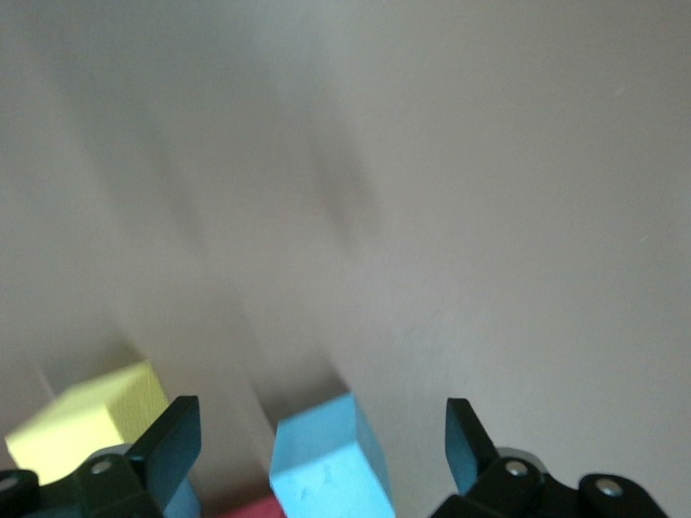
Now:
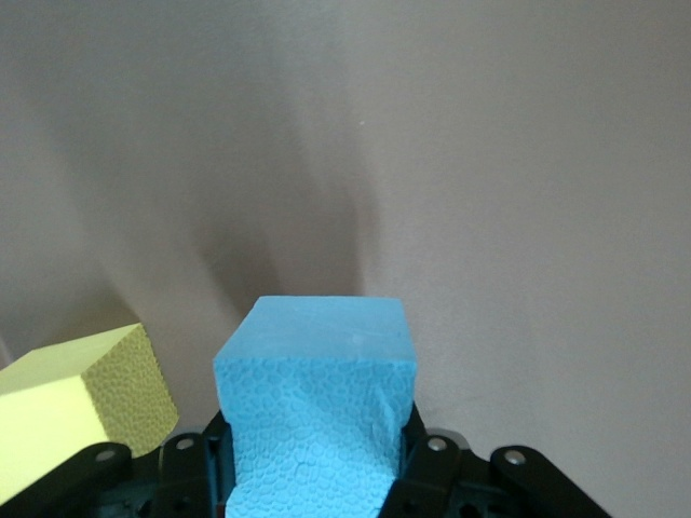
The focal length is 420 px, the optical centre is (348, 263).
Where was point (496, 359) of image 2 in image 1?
[431, 369]
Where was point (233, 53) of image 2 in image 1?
[199, 158]
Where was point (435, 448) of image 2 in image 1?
on the gripper
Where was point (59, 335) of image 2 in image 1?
[89, 377]
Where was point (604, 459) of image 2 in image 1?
[535, 443]
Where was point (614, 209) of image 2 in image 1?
[510, 243]
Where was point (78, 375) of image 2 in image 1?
[105, 407]
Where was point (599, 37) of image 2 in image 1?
[475, 115]
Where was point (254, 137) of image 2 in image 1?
[220, 217]
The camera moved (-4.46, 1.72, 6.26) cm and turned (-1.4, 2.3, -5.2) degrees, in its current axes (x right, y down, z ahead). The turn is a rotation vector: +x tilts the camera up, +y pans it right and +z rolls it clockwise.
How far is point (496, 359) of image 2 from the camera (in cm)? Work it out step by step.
Match in image 1: (431, 369)
Lens distortion: small
Without the rotation = (431, 369) rotated by (1.4, -2.3, 5.2) degrees = (404, 364)
Parallax in x = 404 - 496 = -92 px
Pixels from centre = 404 - 348 = 56 px
Depth = (focal length * move right - pixels from centre * move ahead) / parallax = (420 * (-4.46) - 56 * 6.26) / (-92) = (-1873.2 - 350.56) / (-92) = -2223.76 / (-92) = 24.2 cm
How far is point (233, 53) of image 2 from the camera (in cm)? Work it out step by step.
Match in image 1: (199, 158)
Lens distortion: small
Without the rotation = (199, 158) rotated by (1.4, -2.3, 5.2) degrees = (190, 131)
Parallax in y = 131 - 53 = 78 px
Pixels from centre = 131 - 263 = -132 px
Depth = (focal length * move down - pixels from centre * move ahead) / parallax = (420 * 1.72 - (-132) * 6.26) / 78 = (722.4 - (-826.32)) / 78 = 1548.72 / 78 = 19.9 cm
